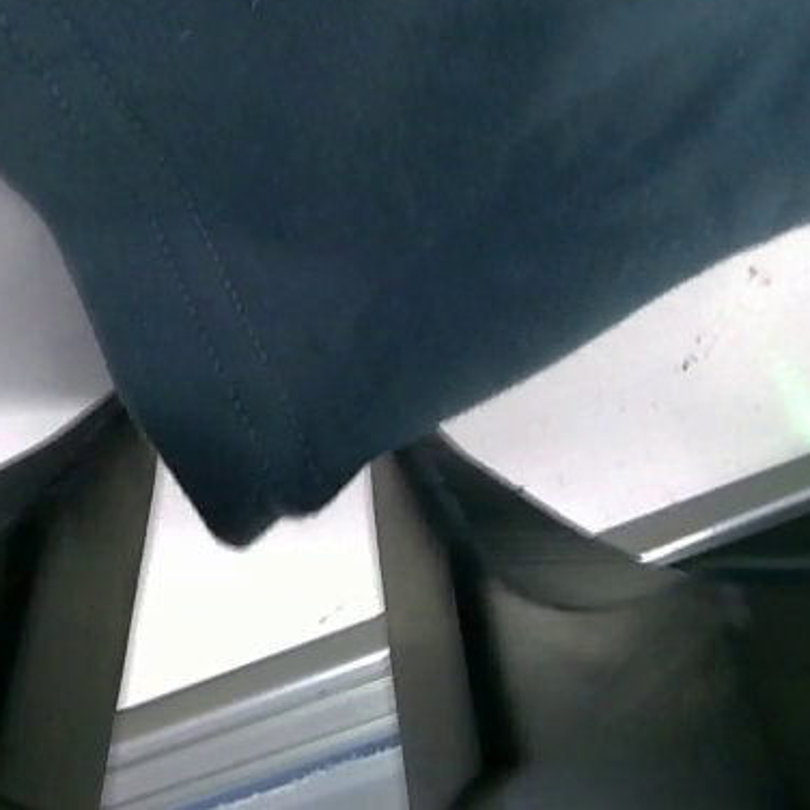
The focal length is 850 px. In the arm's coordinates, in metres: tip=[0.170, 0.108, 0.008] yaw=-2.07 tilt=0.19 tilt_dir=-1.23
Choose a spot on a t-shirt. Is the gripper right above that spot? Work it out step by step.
T-shirt: at (375, 80)
Going straight down, the gripper lands at: (262, 381)
Offset right in the image ≈ 0.015 m
Offset up in the image ≈ 0.062 m
Image right, in the arm's axes = (cos(yaw), sin(yaw)) = (cos(-2.07), sin(-2.07)) = (-0.479, -0.878)
Image up, in the arm's axes = (-sin(yaw), cos(yaw)) = (0.878, -0.479)
Move = offset right · image right + offset up · image up = 0.015 · (-0.479, -0.878) + 0.062 · (0.878, -0.479) = (0.047, -0.043) m
New position = tip + move = (0.170, 0.108) + (0.047, -0.043) = (0.217, 0.065) m
Distance to move = √(0.047² + (-0.043)²) = 0.064 m
Lined up (within 0.02 m)? 0.064 ≥ 0.02, so no
